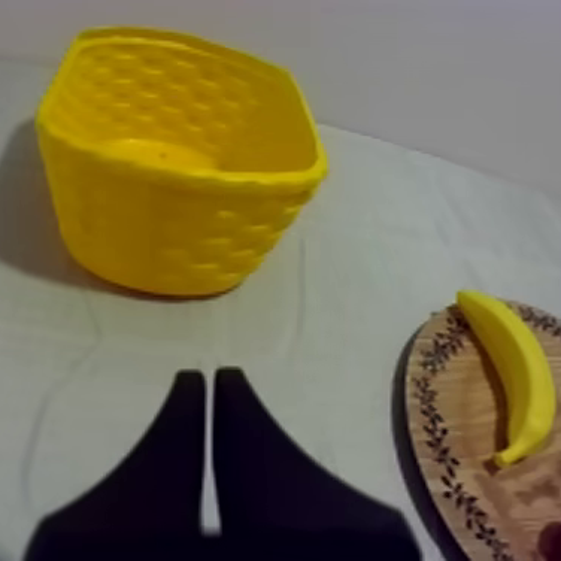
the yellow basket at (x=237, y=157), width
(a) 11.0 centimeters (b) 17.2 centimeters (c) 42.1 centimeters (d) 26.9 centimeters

b

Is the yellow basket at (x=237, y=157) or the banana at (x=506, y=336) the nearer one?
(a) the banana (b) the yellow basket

a

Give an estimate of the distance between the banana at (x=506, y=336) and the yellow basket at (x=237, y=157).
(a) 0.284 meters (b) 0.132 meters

a

